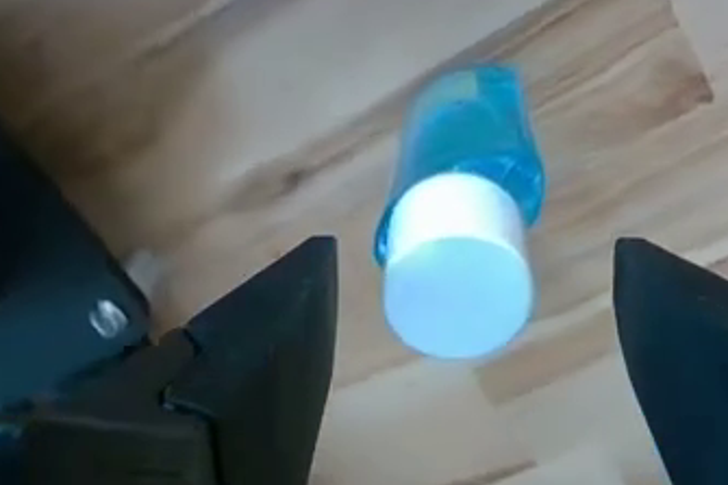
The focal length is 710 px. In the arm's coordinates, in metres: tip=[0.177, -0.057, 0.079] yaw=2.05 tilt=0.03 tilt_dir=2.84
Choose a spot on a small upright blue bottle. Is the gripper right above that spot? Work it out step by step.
Small upright blue bottle: pixel (463, 190)
Where the gripper would land: (471, 274)
Gap right in the picture ≈ -0.001 m
Gap up in the picture ≈ 0.013 m
Picture right, in the arm's axes = (cos(yaw), sin(yaw)) = (cos(2.05), sin(2.05)) = (-0.461, 0.887)
Picture up, in the arm's axes = (-sin(yaw), cos(yaw)) = (-0.887, -0.461)
Move = gap right · picture right + gap up · picture up = -0.001 · (-0.461, 0.887) + 0.013 · (-0.887, -0.461) = (-0.011, -0.007) m
Goal = tip + move = (0.177, -0.057) + (-0.011, -0.007) = (0.166, -0.064) m
Distance to move = √((-0.011)² + (-0.007)²) = 0.013 m
Lined up (within 0.02 m)? 0.013 < 0.02, so yes
